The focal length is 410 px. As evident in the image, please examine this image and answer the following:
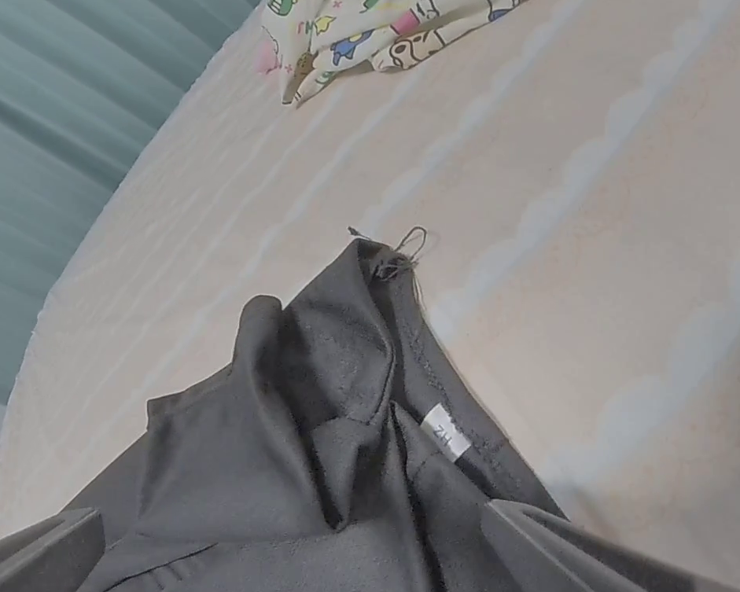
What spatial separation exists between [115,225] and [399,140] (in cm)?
82.3

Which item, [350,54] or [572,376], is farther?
[350,54]

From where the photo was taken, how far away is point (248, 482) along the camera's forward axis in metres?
0.166

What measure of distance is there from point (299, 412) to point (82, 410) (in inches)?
15.60

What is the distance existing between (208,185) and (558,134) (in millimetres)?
390

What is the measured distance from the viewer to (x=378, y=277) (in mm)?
189

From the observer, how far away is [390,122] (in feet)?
0.841

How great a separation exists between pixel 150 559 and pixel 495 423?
0.209 m

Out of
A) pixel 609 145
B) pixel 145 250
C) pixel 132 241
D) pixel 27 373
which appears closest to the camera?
pixel 609 145

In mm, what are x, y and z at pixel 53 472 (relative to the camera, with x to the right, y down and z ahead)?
(-383, 222, 381)

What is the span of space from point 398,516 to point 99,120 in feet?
5.572

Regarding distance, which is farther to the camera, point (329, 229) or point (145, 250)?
point (145, 250)

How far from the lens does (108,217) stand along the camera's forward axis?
0.940 meters

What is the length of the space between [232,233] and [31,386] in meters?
0.808

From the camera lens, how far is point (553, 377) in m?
0.130

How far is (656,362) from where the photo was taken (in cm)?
11.1

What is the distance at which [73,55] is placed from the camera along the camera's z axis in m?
1.086

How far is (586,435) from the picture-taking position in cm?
11.5

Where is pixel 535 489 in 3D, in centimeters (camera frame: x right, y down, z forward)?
(5.2, 5.7, 11.6)

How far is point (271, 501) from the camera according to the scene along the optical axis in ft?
0.502

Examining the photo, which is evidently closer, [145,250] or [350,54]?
[350,54]

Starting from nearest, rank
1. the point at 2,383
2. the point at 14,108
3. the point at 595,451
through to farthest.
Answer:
the point at 595,451 → the point at 14,108 → the point at 2,383

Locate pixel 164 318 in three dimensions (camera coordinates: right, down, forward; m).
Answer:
(-0.190, 0.021, 0.349)
